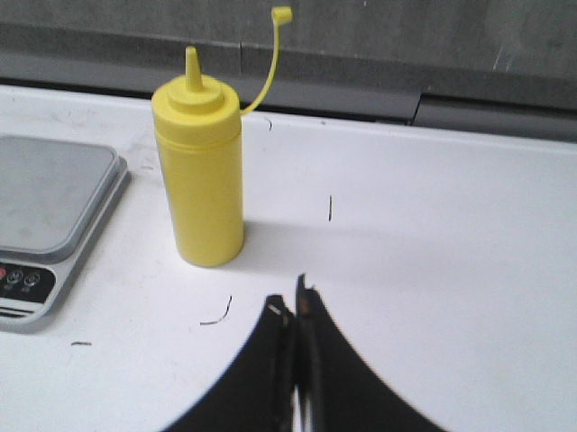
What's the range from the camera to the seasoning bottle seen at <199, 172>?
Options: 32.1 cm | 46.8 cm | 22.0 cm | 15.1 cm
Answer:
32.1 cm
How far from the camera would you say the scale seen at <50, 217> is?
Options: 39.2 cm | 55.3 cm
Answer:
39.2 cm
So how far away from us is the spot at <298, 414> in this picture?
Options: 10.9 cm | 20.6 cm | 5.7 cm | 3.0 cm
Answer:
20.6 cm
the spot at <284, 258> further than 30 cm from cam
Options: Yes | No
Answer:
Yes
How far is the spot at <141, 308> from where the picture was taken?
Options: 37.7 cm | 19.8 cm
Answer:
37.7 cm
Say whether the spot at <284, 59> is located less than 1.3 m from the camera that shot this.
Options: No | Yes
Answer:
Yes
